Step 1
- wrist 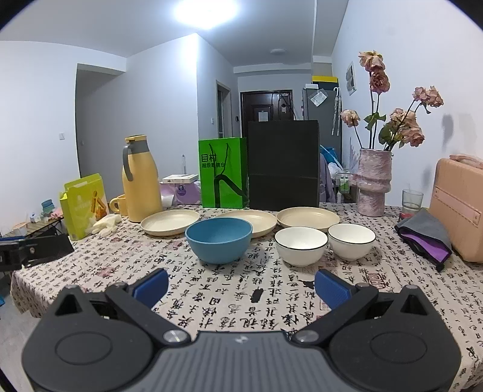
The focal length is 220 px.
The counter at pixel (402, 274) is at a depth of 0.40 m.
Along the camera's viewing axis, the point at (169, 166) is 3.34 m out.
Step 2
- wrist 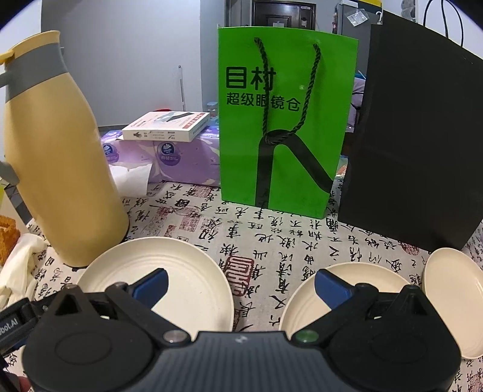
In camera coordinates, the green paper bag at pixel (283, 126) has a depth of 0.28 m.
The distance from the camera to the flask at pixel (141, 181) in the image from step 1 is 0.76 m.
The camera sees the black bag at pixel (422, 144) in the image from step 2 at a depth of 0.22 m.
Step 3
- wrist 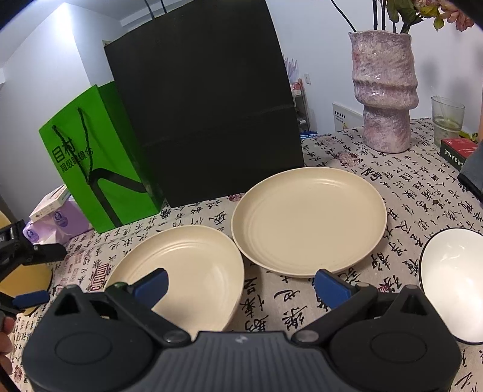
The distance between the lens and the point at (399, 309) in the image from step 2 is 0.06 m.
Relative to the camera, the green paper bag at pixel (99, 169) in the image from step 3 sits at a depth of 0.36 m.
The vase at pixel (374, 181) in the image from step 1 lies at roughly 0.70 m from the camera.
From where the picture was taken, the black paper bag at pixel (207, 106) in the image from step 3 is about 0.30 m away.
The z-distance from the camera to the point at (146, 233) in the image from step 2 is 0.33 m.
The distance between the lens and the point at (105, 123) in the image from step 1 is 3.35 m.
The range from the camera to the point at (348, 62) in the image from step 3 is 0.88 m.
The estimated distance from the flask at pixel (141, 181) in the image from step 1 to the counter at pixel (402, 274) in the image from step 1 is 0.86 m.
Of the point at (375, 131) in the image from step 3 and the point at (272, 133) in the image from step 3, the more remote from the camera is the point at (375, 131) in the image from step 3.
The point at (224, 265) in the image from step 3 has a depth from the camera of 0.28 m.
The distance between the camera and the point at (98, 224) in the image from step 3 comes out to 0.43 m.
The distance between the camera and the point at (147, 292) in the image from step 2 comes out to 0.10 m.
